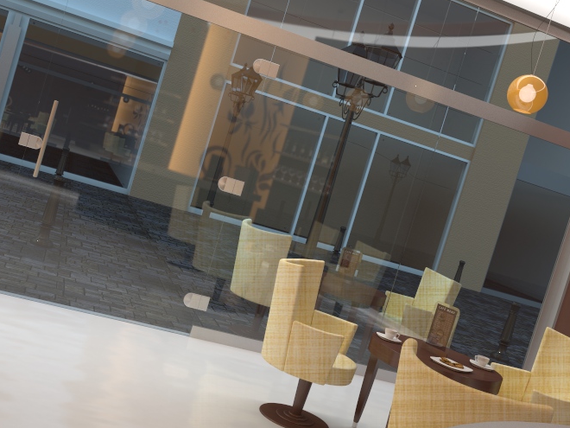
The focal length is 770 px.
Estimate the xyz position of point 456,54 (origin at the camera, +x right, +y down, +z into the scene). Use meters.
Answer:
(1.49, -1.39, 6.67)

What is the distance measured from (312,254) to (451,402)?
3.83m

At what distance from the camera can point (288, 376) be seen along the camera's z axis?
6061 mm

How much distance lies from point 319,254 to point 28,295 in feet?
7.87

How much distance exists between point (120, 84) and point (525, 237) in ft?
12.7

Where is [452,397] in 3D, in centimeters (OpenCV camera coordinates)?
(60, 66, 276)

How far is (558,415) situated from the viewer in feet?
15.8

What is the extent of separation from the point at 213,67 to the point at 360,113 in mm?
1312

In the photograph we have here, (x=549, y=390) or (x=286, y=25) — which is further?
(x=286, y=25)

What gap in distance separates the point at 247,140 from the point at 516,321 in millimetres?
3078

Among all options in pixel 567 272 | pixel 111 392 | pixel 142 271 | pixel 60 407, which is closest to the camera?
pixel 60 407

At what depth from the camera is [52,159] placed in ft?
19.3

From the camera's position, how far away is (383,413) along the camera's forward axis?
19.1ft

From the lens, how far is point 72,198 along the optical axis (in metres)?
5.97

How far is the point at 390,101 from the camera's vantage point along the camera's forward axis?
6563mm

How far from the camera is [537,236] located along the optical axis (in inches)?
280

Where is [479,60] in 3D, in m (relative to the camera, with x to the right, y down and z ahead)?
(1.71, -1.34, 6.73)

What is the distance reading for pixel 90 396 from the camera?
14.2ft

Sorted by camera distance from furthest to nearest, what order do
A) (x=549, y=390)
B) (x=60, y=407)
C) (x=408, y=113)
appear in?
(x=408, y=113), (x=549, y=390), (x=60, y=407)

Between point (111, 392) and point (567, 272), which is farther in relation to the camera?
point (567, 272)

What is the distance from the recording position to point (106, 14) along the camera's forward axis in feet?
19.2

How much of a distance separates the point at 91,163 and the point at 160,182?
0.56m
